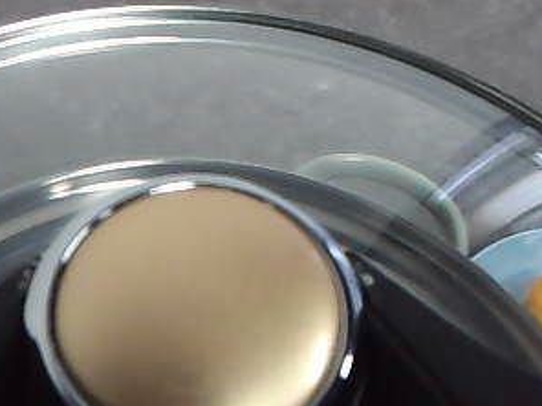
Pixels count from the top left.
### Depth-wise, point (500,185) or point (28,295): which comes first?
point (28,295)

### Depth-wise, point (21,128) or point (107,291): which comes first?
point (107,291)

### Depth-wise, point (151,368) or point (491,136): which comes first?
point (151,368)

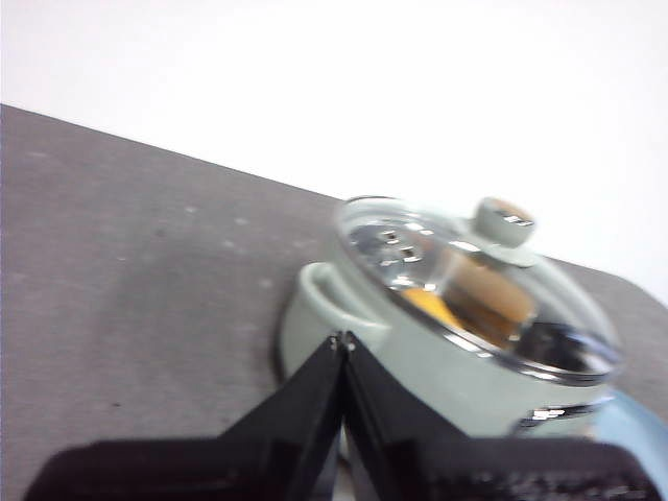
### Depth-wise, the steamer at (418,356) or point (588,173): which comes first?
the steamer at (418,356)

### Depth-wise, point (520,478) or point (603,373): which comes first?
point (520,478)

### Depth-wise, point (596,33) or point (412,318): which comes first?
point (412,318)

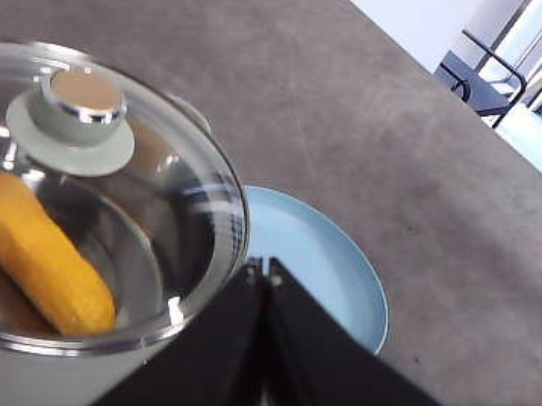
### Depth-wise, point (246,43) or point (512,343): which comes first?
point (512,343)

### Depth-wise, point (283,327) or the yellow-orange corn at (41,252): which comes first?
point (283,327)

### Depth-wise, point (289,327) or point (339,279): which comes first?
point (289,327)

